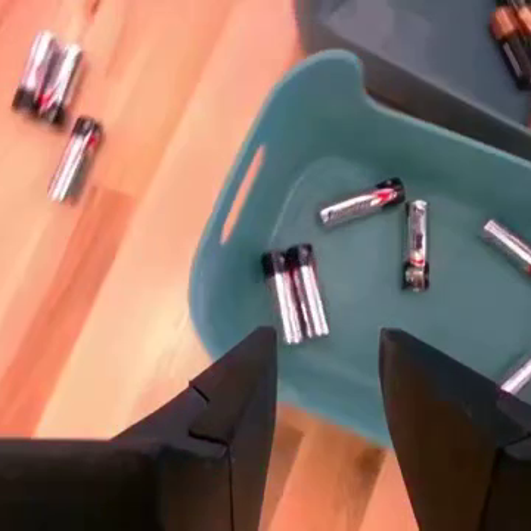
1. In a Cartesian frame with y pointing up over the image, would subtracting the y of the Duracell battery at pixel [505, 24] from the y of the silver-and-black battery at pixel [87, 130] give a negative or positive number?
Negative.
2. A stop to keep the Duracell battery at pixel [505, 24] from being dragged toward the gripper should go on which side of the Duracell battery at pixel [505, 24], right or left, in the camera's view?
Left.
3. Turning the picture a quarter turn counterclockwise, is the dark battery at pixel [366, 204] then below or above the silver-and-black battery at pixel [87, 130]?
Above.
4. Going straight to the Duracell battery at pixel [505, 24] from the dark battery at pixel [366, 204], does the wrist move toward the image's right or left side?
Right.
